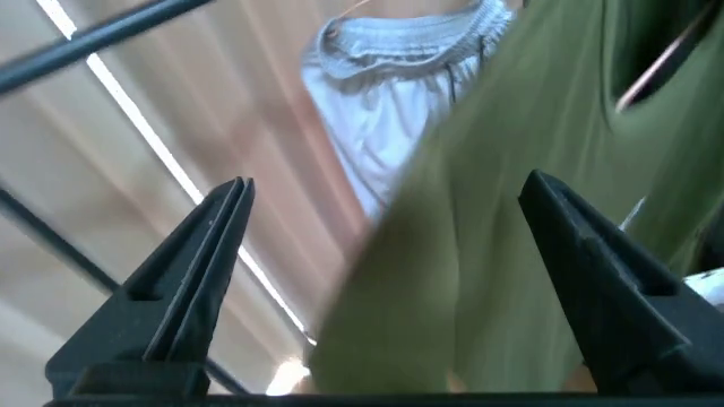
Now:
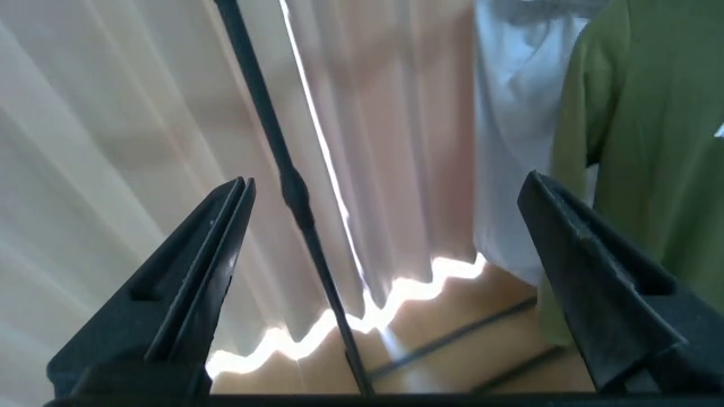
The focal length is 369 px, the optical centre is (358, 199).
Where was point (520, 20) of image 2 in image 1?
[351, 90]
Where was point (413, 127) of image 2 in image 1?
[308, 190]
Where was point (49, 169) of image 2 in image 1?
out of view
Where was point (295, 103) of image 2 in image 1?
[176, 197]
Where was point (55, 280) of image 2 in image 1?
out of view
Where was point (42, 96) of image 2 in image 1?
out of view
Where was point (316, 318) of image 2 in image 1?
[273, 383]
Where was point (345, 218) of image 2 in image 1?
[267, 288]
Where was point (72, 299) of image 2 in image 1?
out of view
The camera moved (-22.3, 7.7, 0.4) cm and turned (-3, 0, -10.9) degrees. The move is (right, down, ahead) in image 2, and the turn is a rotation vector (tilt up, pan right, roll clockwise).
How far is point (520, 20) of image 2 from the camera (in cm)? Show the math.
Same point in image 1: (351, 90)
Lens distortion: small
With the camera's turn undone = (351, 90) rotated by (3, 0, 10.9) degrees = (374, 69)
Disparity in x = 374 - 520 = -146 px
Pixels from centre = 374 - 358 = 16 px
Depth = (focal length * move right - pixels from centre * move ahead) / disparity = (369 * (-22.3) - 16 * 0.4) / (-146) = (-8228.7 - 6.4) / (-146) = -8235.1 / (-146) = 56.4 cm
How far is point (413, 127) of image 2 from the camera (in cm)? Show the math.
Same point in image 1: (308, 190)
Lens distortion: small
With the camera's turn undone = (308, 190) rotated by (3, 0, 10.9) degrees = (312, 161)
Disparity in x = 312 - 413 = -101 px
Pixels from centre = 312 - 358 = -46 px
Depth = (focal length * move right - pixels from centre * move ahead) / disparity = (369 * (-22.3) - (-46) * 0.4) / (-101) = (-8228.7 - (-18.4)) / (-101) = -8210.3 / (-101) = 81.3 cm
